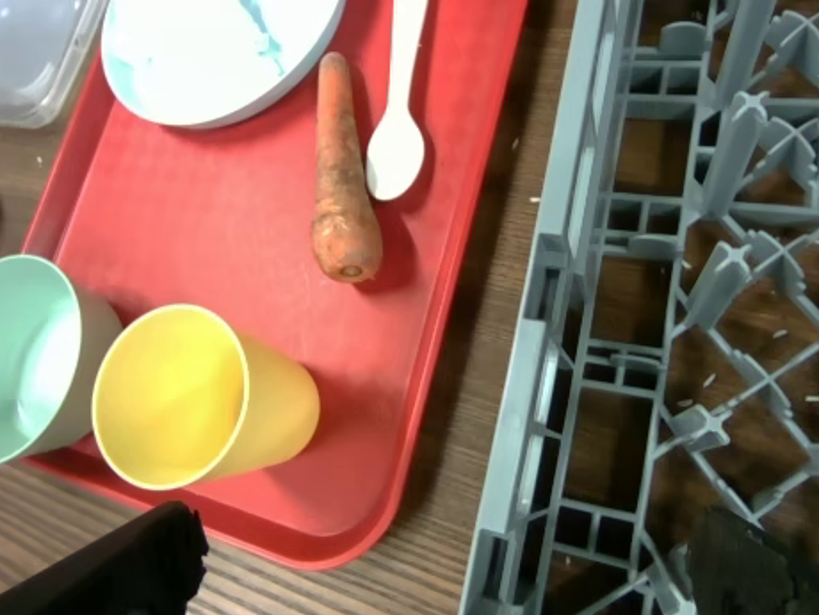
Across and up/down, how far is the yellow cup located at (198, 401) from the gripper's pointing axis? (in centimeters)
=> Left: 12.3 centimeters; down: 8.7 centimeters.
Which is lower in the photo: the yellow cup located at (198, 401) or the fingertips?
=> The fingertips.
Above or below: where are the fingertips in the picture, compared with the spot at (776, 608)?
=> Above.
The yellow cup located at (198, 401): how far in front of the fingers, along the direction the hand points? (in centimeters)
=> 17.4 centimeters.
